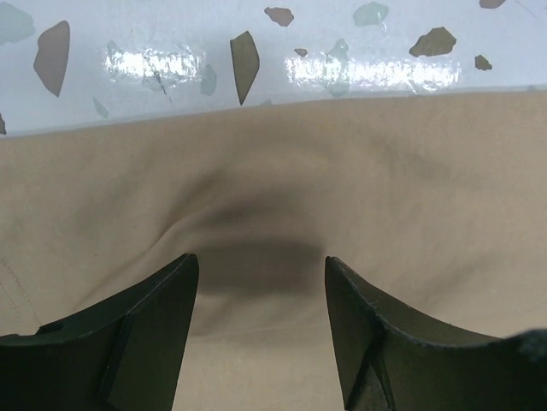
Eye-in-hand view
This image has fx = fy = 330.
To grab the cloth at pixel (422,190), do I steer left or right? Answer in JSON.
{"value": "right"}
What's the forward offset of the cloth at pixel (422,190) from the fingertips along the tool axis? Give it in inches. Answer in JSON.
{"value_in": 1.2}
